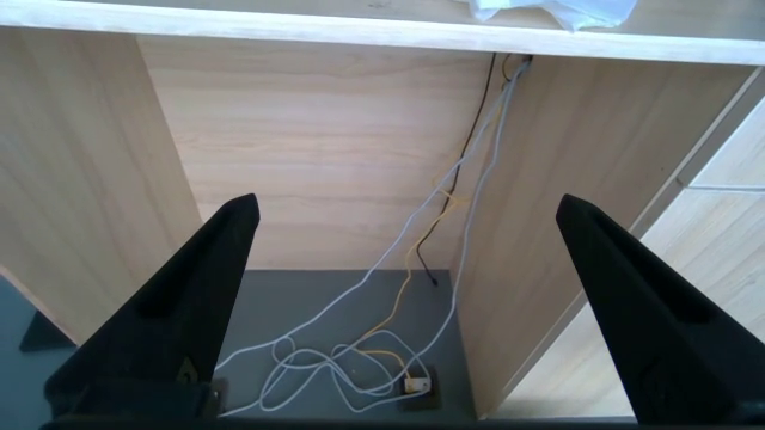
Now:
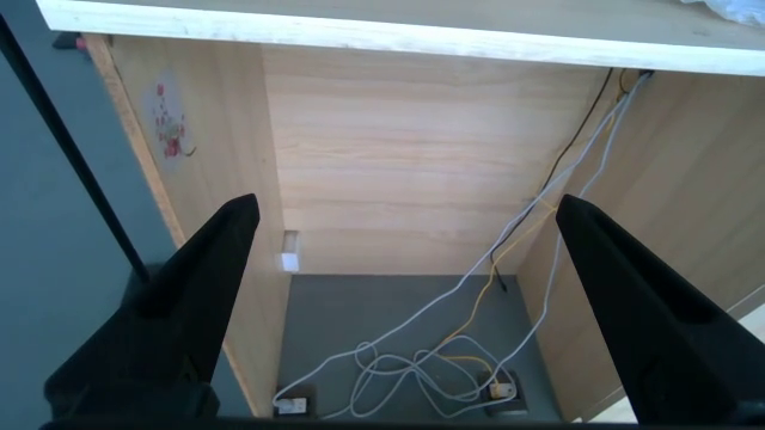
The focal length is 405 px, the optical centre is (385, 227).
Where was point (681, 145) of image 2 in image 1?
[547, 132]
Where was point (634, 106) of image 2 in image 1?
[518, 95]
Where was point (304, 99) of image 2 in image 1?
[191, 92]
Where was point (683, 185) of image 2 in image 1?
[548, 173]
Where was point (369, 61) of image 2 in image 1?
[247, 53]
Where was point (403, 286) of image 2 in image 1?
[331, 280]
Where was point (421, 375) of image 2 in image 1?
[335, 369]
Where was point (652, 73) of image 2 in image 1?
[530, 60]
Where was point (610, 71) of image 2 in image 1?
[492, 59]
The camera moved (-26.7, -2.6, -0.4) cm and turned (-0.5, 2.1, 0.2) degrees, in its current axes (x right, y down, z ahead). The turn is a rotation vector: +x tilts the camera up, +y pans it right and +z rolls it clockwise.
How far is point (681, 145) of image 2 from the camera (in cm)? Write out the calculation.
In image 1: (547, 132)
Lens distortion: small
Without the rotation = (547, 132) rotated by (0.5, -2.1, -0.2) degrees = (530, 129)
Parallax in x = 530 - 681 = -151 px
Pixels from centre = 530 - 385 = 145 px
Depth = (focal length · move right - pixels from centre · move ahead) / parallax = (405 · (-26.7) - 145 · (-0.4)) / (-151) = (-10813.5 - (-58)) / (-151) = -10755.5 / (-151) = 71.2 cm
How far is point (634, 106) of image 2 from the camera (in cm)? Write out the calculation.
In image 1: (518, 95)
Lens distortion: small
Without the rotation = (518, 95) rotated by (0.5, -2.1, -0.2) degrees = (502, 92)
Parallax in x = 502 - 634 = -132 px
Pixels from centre = 502 - 385 = 117 px
Depth = (focal length · move right - pixels from centre · move ahead) / parallax = (405 · (-26.7) - 117 · (-0.4)) / (-132) = (-10813.5 - (-46.8)) / (-132) = -10766.7 / (-132) = 81.6 cm
